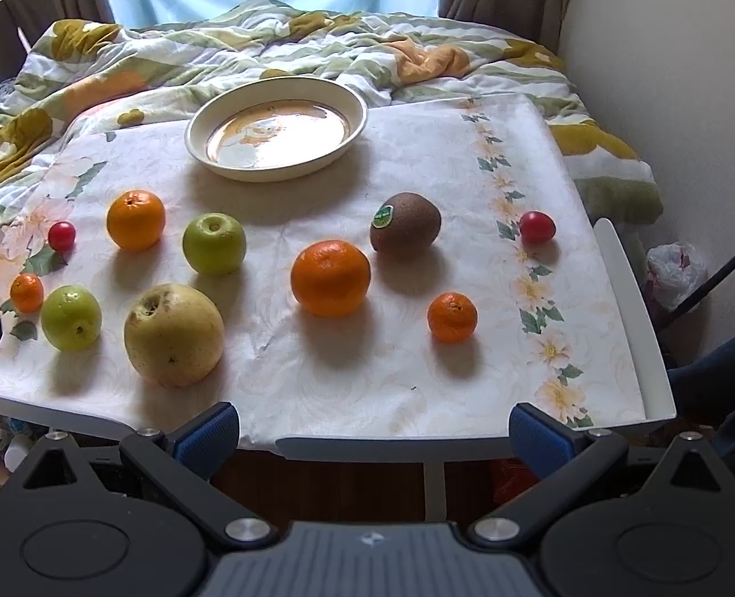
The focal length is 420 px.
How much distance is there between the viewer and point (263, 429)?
253 mm

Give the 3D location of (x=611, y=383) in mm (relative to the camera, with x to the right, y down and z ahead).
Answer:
(176, 60, 265)

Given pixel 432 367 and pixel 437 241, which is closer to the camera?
pixel 432 367

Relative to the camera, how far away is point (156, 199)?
328 millimetres

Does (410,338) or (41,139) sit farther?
(41,139)

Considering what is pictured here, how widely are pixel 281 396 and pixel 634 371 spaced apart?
0.835 ft

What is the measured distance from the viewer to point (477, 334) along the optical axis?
0.298 m

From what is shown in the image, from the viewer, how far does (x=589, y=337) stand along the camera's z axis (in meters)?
0.290

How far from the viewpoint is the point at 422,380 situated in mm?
277

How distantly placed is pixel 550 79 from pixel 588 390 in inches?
35.82

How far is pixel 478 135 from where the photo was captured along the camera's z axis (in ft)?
1.444

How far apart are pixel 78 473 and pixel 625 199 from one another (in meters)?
0.699

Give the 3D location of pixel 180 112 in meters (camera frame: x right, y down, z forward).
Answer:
(-0.387, -0.385, 0.757)

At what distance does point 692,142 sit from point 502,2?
34.62 inches

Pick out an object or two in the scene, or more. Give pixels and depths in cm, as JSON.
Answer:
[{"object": "empty bowl", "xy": [277, 130], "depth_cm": 43.0}]

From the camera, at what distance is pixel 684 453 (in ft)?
0.218

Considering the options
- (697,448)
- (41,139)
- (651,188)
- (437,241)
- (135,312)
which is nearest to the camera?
(697,448)

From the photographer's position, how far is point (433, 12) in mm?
1332
